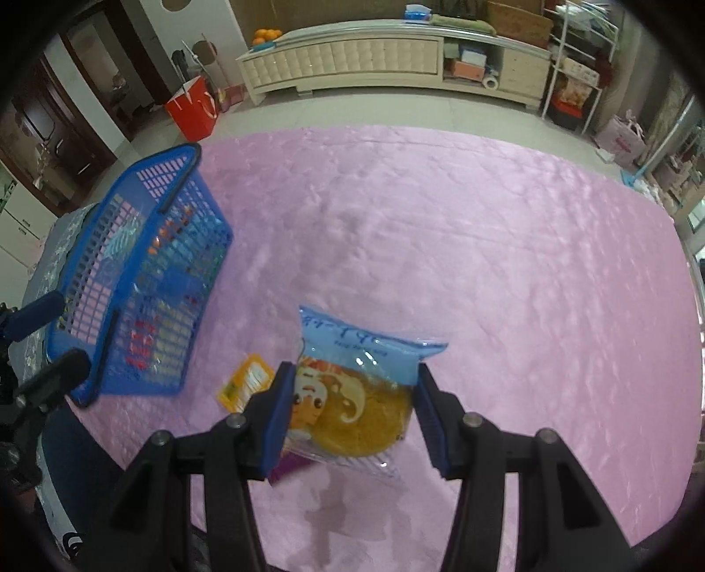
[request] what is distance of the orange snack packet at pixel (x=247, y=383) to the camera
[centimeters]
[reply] 23.0 centimeters
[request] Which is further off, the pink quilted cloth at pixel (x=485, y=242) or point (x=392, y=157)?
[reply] Point (x=392, y=157)
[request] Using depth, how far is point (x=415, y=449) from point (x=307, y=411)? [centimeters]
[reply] 14.4 centimeters
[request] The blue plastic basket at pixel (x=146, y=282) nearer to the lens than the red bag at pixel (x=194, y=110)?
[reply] Yes
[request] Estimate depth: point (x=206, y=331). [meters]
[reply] 0.258 meters
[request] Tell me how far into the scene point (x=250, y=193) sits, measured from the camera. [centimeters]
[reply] 32.9 centimeters
